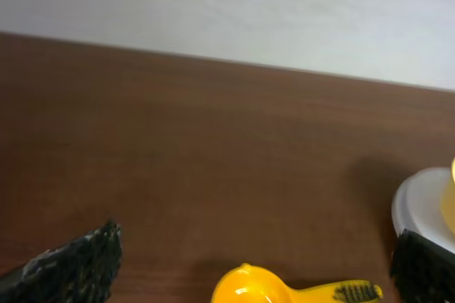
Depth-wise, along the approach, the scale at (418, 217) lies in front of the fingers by 159 millimeters.
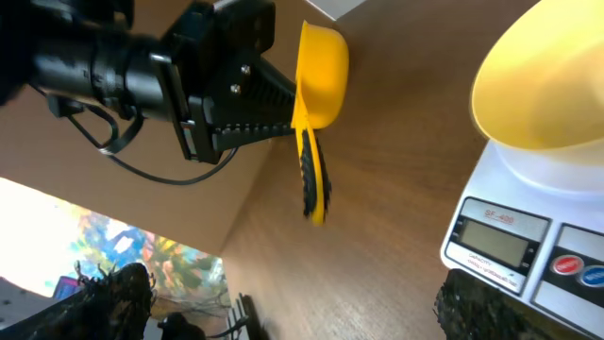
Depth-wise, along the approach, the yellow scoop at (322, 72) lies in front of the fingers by 108 millimeters.
